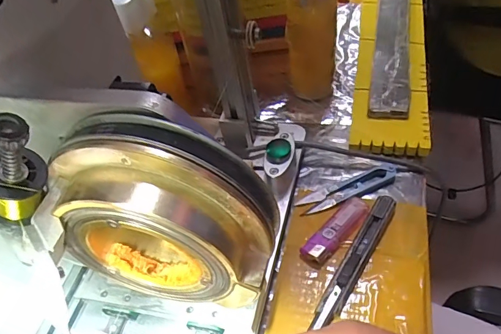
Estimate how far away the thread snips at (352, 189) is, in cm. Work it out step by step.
Edges: (296, 206), (393, 166)
Actual size ~ 10.4 cm
Apparent size = sqrt((393 - 296)**2 + (206 - 166)**2) = 105 px
Focal length ~ 410 px
Distance = focal length * actual size / apparent size = 410 * 10.4 / 105 = 40.6 cm
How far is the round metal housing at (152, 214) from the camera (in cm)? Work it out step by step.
Edges: (51, 214), (279, 214)
Actual size ~ 11.5 cm
Apparent size = 279 - 51 = 228 px
Distance = focal length * actual size / apparent size = 410 * 11.5 / 228 = 20.7 cm
